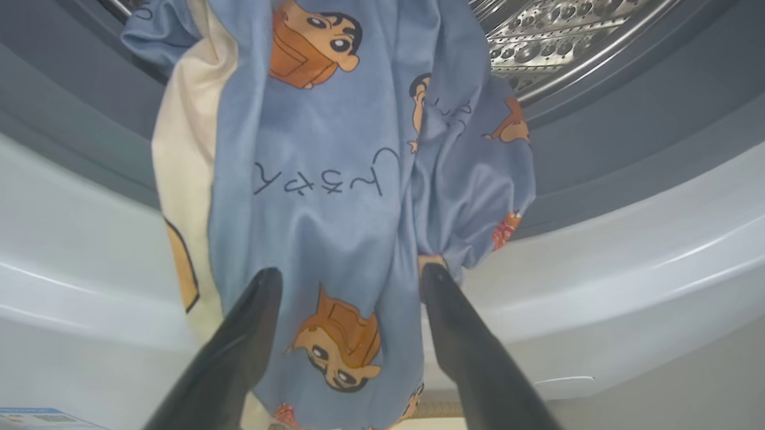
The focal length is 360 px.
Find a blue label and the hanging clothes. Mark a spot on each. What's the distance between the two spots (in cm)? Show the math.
Blue label: at (37, 418), depth ≈ 26.7 cm
Hanging clothes: at (333, 140), depth ≈ 12.5 cm
Offset in the image plane ≈ 30.9 cm
Depth offset = 26.7 − 12.5 = 14.2 cm
Distance = √(offset in the image plane² + depth offset²) = √(30.9² + 14.2²) = 34.0 cm
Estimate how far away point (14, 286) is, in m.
0.136
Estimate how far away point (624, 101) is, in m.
0.154
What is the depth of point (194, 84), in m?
0.113
